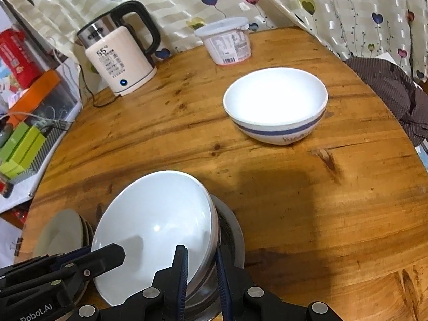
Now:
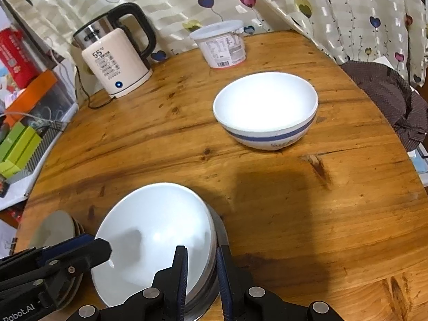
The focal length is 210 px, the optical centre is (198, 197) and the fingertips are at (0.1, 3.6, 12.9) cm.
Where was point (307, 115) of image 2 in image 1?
[317, 109]
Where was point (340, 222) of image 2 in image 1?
[351, 216]
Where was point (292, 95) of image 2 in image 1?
[301, 89]
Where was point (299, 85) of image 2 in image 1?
[307, 80]
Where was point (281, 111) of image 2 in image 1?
[291, 106]
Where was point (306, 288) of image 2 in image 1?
[320, 282]
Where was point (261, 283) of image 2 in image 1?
[275, 278]
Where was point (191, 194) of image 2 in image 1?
[195, 184]
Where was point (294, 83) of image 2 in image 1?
[302, 78]
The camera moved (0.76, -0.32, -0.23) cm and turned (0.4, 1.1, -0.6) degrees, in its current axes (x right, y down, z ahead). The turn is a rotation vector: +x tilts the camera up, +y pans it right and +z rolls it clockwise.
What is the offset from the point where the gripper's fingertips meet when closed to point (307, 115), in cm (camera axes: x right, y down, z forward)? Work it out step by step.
In image 1: (317, 109)
Lens distortion: too large to triangulate
Estimated depth ≈ 15.9 cm
Right of the camera ≈ 9.7 cm
Down from the camera ≈ -7.3 cm
From the fingertips = (right, down, depth) - fingertips = (9.7, -7.3, 15.9) - (0.1, 3.6, 12.9) = (9.6, -10.9, 3.0) cm
Between the fingers? no
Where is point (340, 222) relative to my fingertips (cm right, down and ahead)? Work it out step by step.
In image 1: (351, 216)
Lens distortion: too large to triangulate
Estimated depth ≈ 16.0 cm
Right of the camera ≈ 12.9 cm
Down from the camera ≈ 2.3 cm
From the fingertips = (right, down, depth) - fingertips = (12.9, 2.3, 16.0) - (0.1, 3.6, 12.9) = (12.8, -1.3, 3.1) cm
Between the fingers? no
